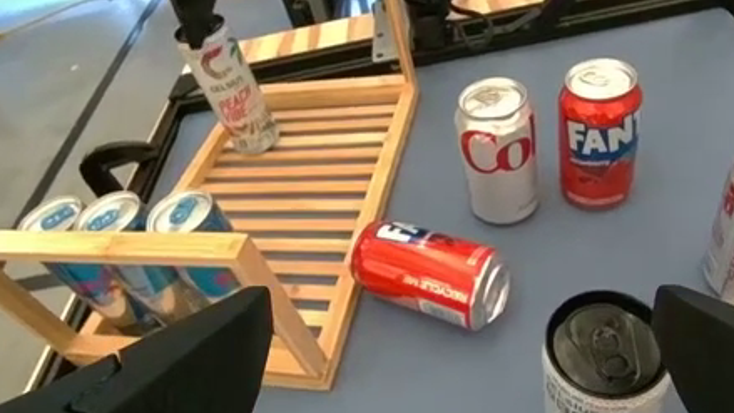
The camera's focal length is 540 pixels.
Operator: If this photo were flipped horizontally, would the red can at <602, 92> appear on the left or right side of the gripper?
Robot: left
Operator: Poking the silver can at <495, 112> so it moves toward the image's vertical centre line: left or right side?
Robot: right
